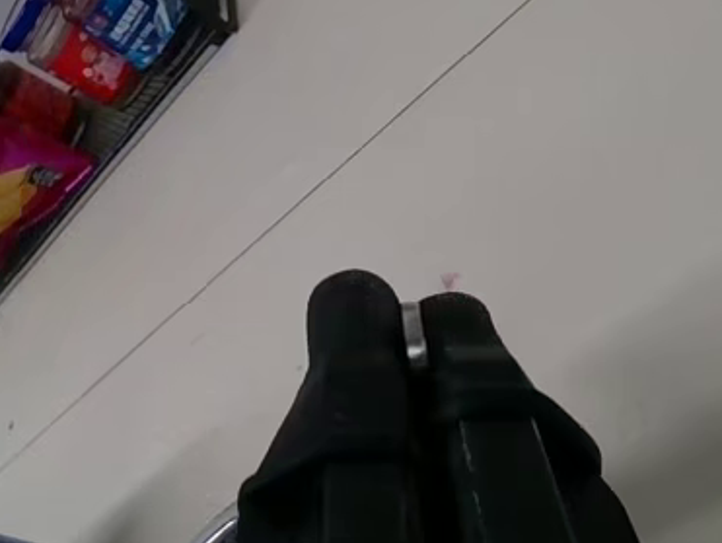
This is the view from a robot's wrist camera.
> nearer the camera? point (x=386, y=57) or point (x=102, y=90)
point (x=386, y=57)
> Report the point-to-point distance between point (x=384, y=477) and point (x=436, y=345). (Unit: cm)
2.4 centimeters
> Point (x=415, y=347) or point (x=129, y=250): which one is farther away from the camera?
point (x=129, y=250)
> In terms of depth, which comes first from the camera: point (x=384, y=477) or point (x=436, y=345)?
point (x=384, y=477)
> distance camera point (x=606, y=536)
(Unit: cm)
6.4 centimeters
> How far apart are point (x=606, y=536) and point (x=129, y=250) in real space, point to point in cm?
32.3 centimeters
